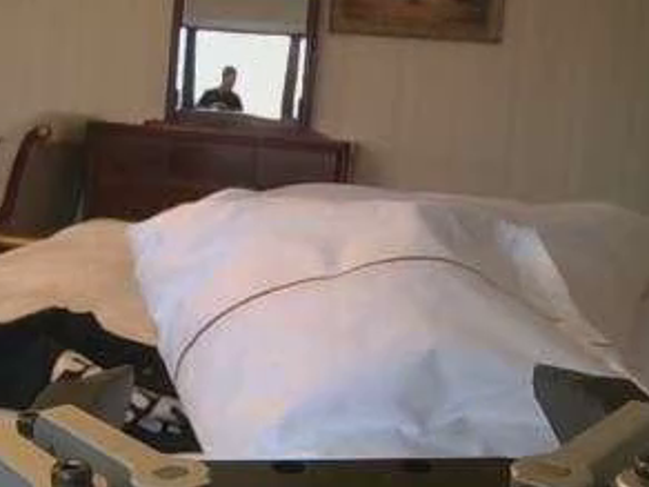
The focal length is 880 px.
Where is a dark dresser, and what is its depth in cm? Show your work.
Pixel: (147, 170)
Endpoints: (85, 171), (350, 171)
Size in the image = 350 - 85 = 265 px
Physical size ~ 115.0 cm
Distance from the camera = focal length * physical size / size in the image = 880 * 115.0 / 265 = 381.9 cm
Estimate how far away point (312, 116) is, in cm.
412.7
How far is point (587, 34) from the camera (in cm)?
394.7
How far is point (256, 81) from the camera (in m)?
4.15
